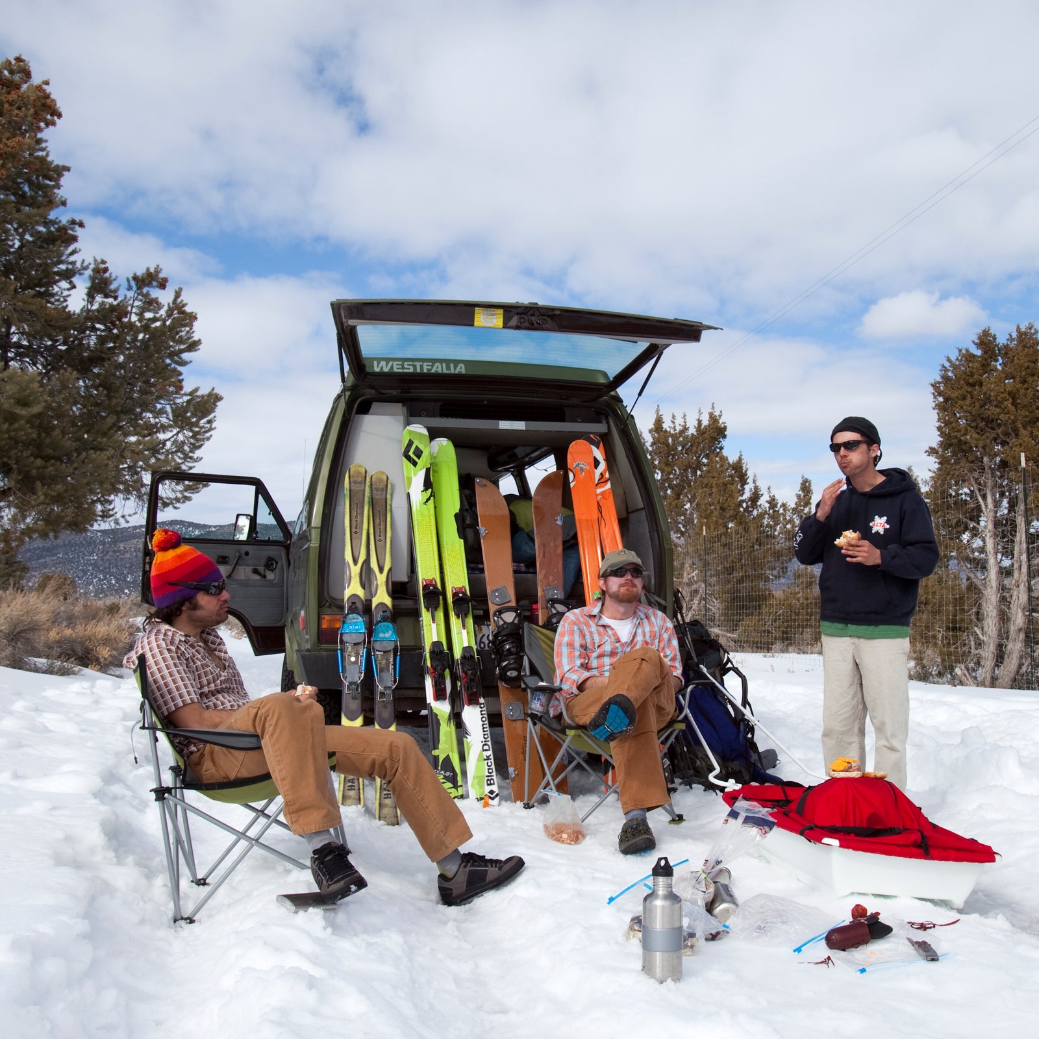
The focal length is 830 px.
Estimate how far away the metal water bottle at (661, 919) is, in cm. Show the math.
Endpoints: (663, 856), (660, 981)
Real span: about 29.4 cm
Span in pixels = sqrt((663 - 660)^2 + (981 - 856)^2) = 125 px
Depth = focal length * real span / span in pixels = 830 * 29.4 / 125 = 195.2 cm
